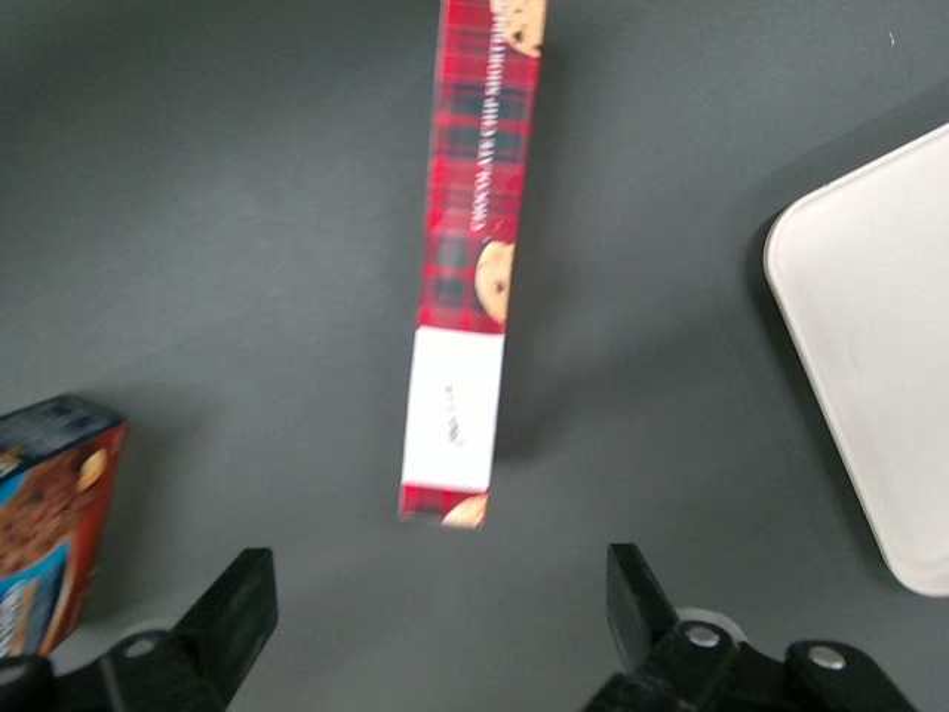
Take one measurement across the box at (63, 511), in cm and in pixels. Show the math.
Real size ≈ 15.2 cm
Edge pixels: (63, 396), (63, 638)
Size in the image = 638 − 396 = 242 px
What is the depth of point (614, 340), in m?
0.34
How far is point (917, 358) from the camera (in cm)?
33.5
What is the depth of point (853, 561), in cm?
36.2
